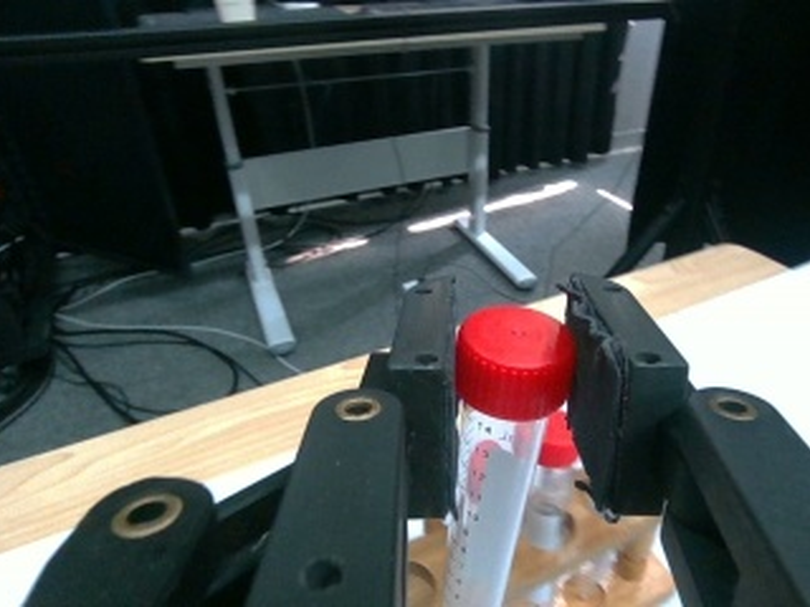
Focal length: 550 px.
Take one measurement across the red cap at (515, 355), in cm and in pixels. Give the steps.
Actual size ≈ 2.1 cm
Opposite edges: (515, 304), (515, 421)
Apparent size = 421 - 304 = 117 px
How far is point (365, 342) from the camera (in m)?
1.469
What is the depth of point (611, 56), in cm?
235.3
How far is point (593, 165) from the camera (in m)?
2.585
